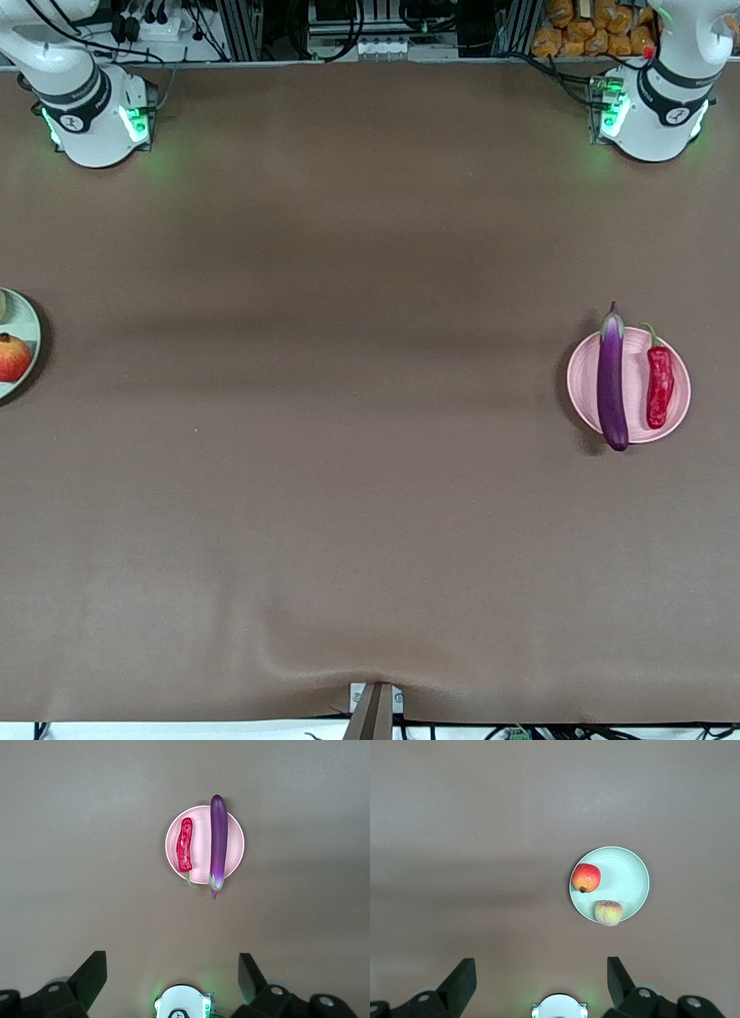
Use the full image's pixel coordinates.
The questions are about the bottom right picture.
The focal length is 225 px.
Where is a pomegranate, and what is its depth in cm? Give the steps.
Position in the image: (586, 876)
Edge pixels: (571, 877), (600, 877)
Size in the image = 600 - 571 = 29 px
Real size ~ 7.5 cm
Distance = focal length * real size / size in the image = 225 * 7.5 / 29 = 58.2 cm
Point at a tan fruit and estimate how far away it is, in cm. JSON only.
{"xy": [608, 912], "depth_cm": 59.2}
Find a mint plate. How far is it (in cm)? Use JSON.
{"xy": [624, 879], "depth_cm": 63.5}
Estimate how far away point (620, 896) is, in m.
0.645
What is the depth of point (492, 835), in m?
0.620
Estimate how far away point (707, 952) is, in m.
0.686
